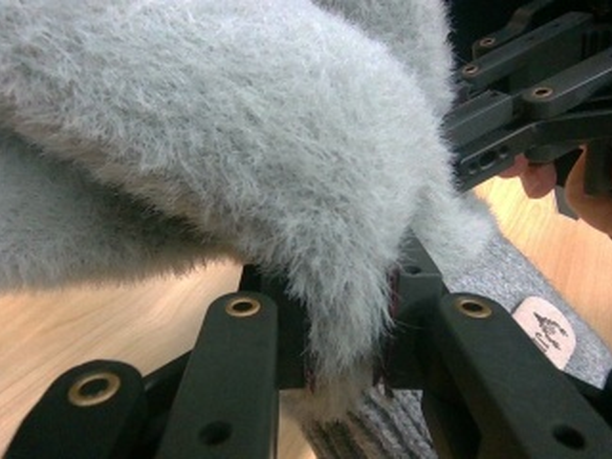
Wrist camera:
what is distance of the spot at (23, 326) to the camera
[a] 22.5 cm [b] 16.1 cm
a
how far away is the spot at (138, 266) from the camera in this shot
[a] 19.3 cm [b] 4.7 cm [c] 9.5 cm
c
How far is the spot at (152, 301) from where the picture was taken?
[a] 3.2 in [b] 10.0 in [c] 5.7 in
b
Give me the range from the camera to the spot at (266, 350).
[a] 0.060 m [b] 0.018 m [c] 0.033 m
a
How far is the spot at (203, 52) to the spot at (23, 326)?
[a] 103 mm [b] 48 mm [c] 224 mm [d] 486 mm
c
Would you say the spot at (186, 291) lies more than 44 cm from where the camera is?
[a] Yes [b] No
b
